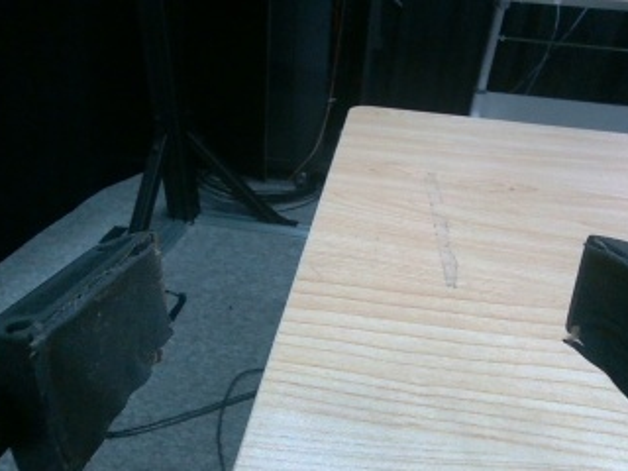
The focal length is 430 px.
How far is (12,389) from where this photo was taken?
0.059 metres

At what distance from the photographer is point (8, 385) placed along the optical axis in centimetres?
5.9

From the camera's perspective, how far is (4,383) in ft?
0.194

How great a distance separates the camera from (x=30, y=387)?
5.9 centimetres
